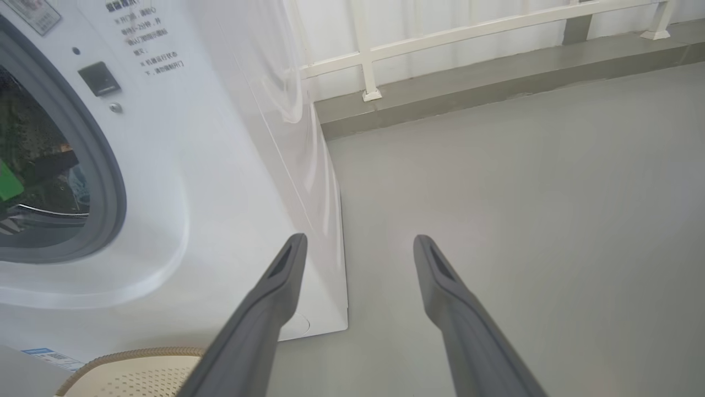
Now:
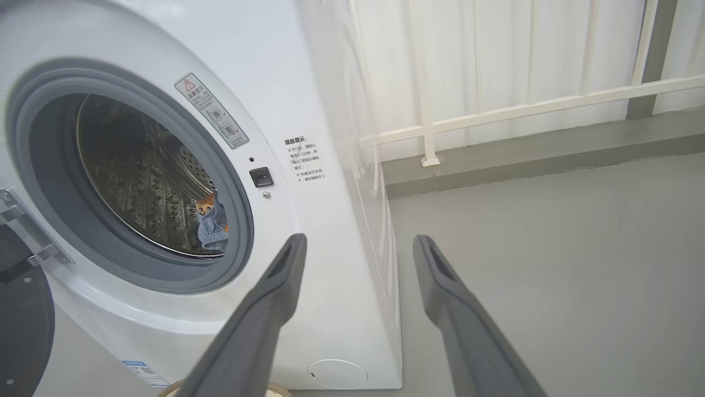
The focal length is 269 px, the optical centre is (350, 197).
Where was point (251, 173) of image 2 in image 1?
[83, 73]
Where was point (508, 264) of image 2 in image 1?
[451, 193]
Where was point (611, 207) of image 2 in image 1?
[547, 130]
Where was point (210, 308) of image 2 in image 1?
[102, 274]
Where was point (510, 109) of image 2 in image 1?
[452, 32]
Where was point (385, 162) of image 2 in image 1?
[323, 100]
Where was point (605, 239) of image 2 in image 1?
[542, 160]
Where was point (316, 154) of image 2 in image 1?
[161, 26]
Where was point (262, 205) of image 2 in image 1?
[116, 125]
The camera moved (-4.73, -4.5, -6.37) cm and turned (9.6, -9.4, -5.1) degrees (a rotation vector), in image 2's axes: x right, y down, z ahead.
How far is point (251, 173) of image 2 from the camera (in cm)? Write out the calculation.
Same point in image 1: (83, 73)
Lens distortion: too large to triangulate
Estimated depth ~ 29.2 cm
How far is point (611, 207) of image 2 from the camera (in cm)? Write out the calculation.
Same point in image 1: (547, 130)
Lens distortion: too large to triangulate
Estimated depth ~ 72.6 cm
